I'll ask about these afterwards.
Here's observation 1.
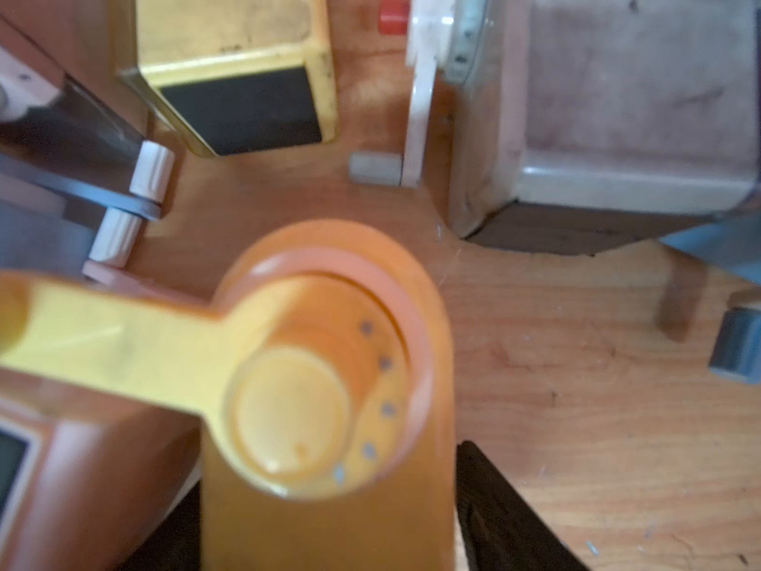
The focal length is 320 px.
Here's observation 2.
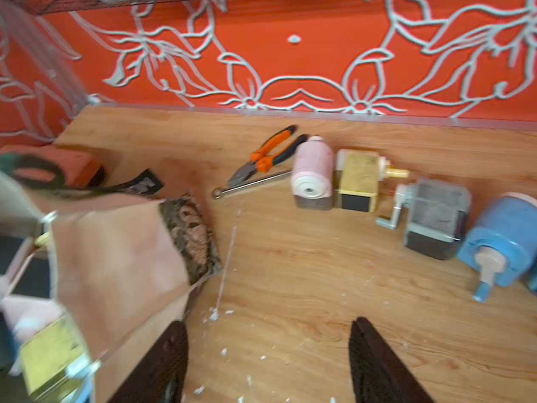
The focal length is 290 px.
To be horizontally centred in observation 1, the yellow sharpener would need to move right.
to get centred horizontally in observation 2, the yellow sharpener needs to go left.
